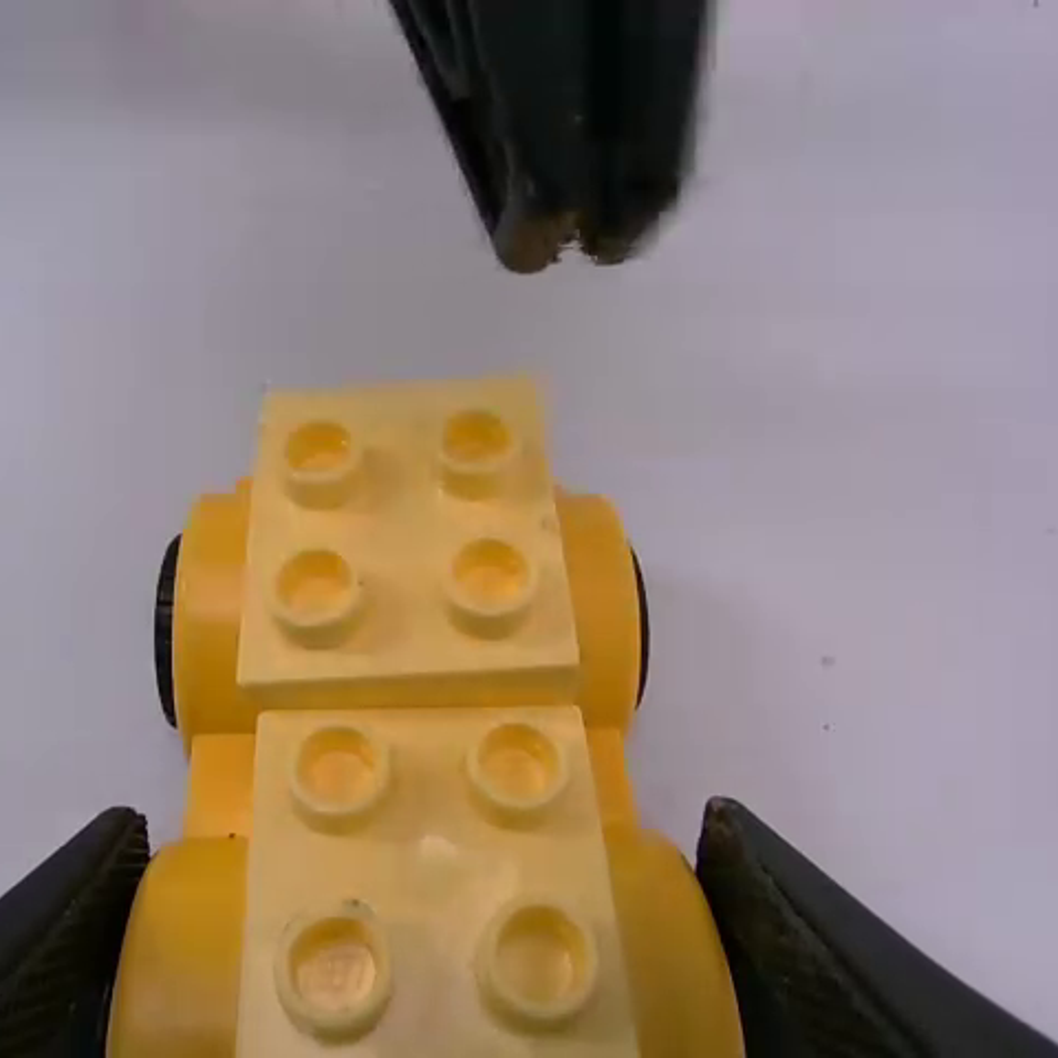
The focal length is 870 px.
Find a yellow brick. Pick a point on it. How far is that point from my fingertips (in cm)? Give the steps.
Where the fingertips would meet: pixel (421, 856), depth ≈ 9.5 cm
Yellow brick: pixel (428, 909), depth ≈ 7.0 cm
Forward = object depth - fingertip depth = 7.0 - 9.5 = -2.5 cm
Right of the fingertips ≈ 0.0 cm
Down from the fingertips ≈ -0.5 cm
Distance = √(forward² + right² + down²) = √((-2.5)² + 0.0² + (-0.5)²) = 2.5 cm
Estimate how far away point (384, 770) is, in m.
0.075
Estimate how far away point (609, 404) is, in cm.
16.9
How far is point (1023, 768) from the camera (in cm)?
12.6
